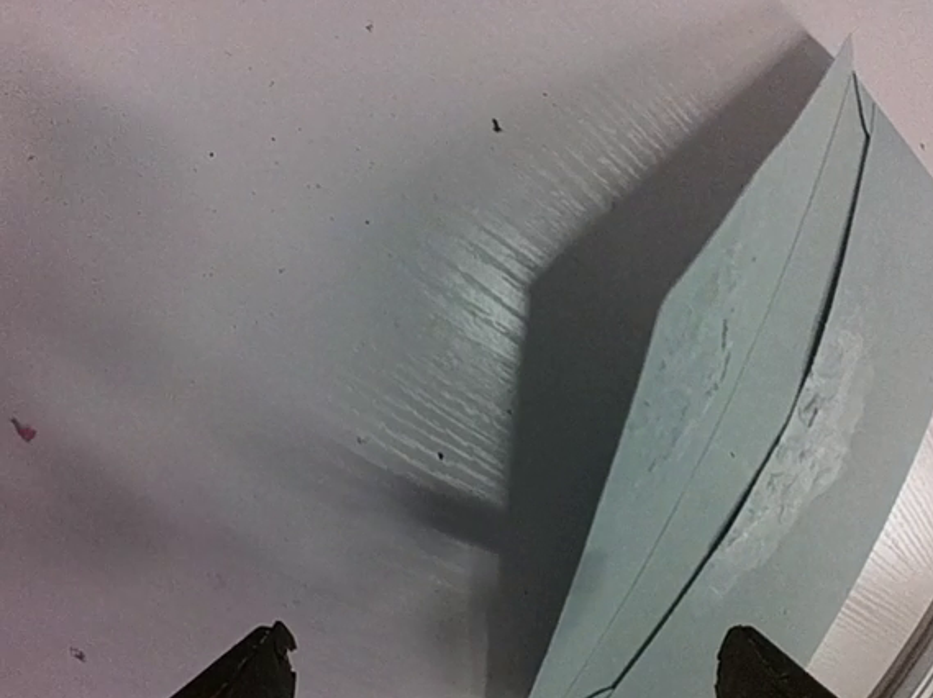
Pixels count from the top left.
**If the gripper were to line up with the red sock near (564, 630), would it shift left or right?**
not in view

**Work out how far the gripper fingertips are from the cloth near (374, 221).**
not in view

**How far to the left or right of where the gripper is pointing is the envelope near (789, 469)?**
right by 0.086 metres

